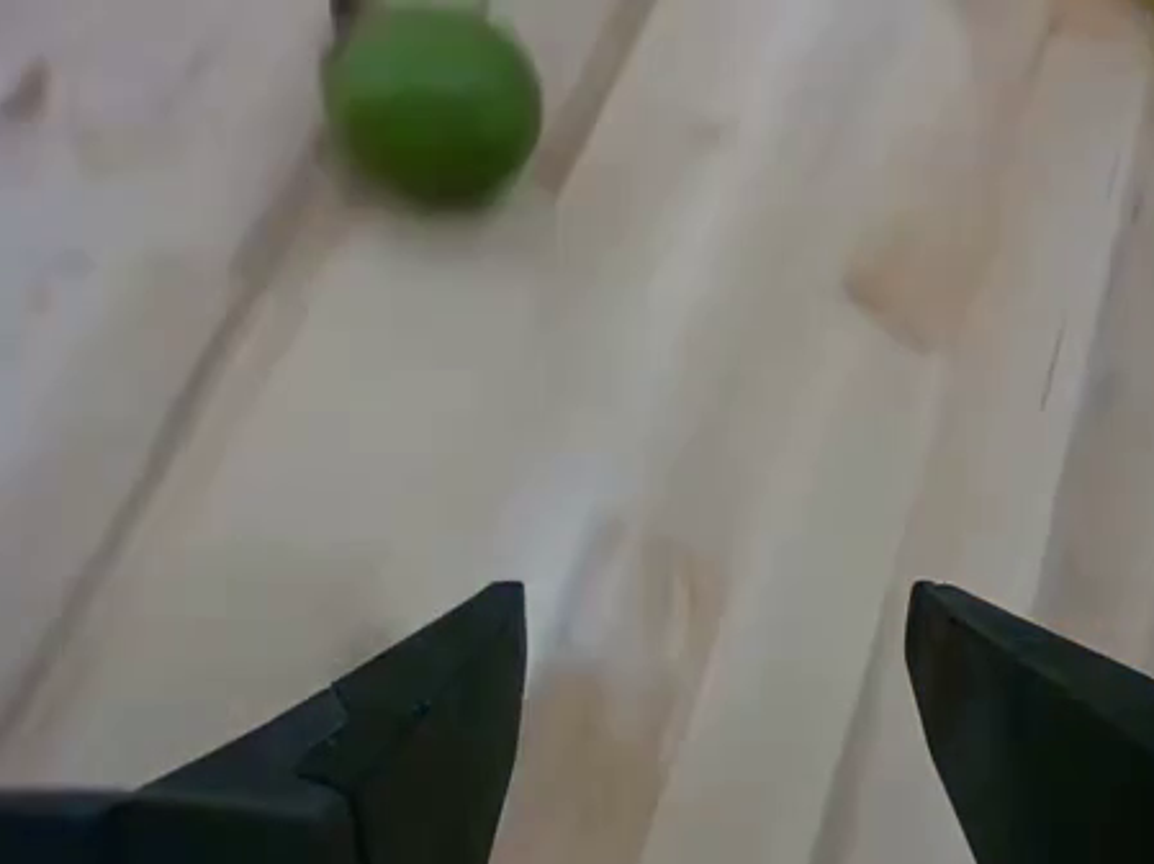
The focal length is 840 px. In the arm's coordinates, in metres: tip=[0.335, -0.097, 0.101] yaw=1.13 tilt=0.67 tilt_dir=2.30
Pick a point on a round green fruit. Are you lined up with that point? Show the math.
Round green fruit: at (427, 73)
Spot straight below the gripper: (559, 651)
Offset right in the image ~ -0.042 m
Offset up in the image ~ 0.128 m
Image right, in the arm's axes = (cos(yaw), sin(yaw)) = (cos(1.13), sin(1.13)) = (0.427, 0.904)
Image up, in the arm's axes = (-sin(yaw), cos(yaw)) = (-0.904, 0.427)
Move = offset right * image right + offset up * image up = -0.042 * (0.427, 0.904) + 0.128 * (-0.904, 0.427) = (-0.134, 0.017) m
New position = tip + move = (0.335, -0.097) + (-0.134, 0.017) = (0.201, -0.080) m
Distance to move = sqrt((-0.134)**2 + 0.017**2) = 0.135 m
Lined up (within 0.02 m)? 0.135 >= 0.02, so no
